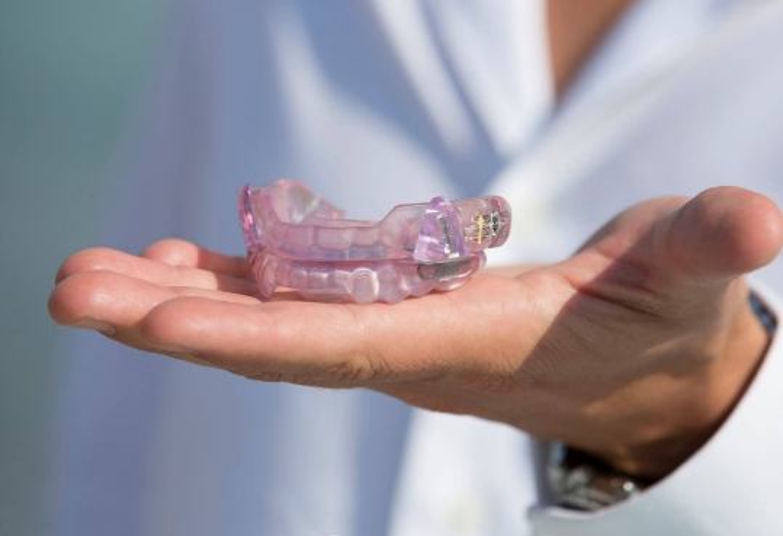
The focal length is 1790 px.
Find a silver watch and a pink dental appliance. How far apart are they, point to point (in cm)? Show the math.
Silver watch: pixel (599, 475), depth ~ 46.8 cm
Pink dental appliance: pixel (365, 247), depth ~ 43.9 cm
Difference across the image ~ 8.5 cm
Depth difference = 46.8 - 43.9 = 2.9 cm
Straight-line distance = sqrt(difference across the image**2 + depth difference**2) = sqrt(8.5**2 + 2.9**2) = 9.0 cm
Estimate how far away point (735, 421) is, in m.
0.44
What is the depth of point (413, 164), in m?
0.55
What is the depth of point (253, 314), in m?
0.37
